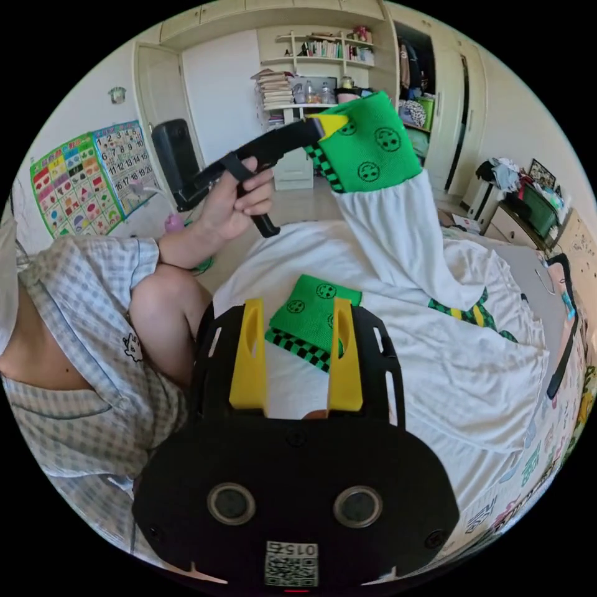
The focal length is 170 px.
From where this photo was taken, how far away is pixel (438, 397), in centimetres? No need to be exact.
Maybe 16 centimetres.
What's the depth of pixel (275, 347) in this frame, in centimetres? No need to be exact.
It's about 21 centimetres away.
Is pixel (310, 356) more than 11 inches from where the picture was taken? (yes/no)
no
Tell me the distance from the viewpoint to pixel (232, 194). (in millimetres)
Depth: 167 millimetres.
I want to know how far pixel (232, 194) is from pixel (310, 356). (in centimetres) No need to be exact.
Roughly 20 centimetres.
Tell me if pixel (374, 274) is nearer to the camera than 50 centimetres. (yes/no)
yes
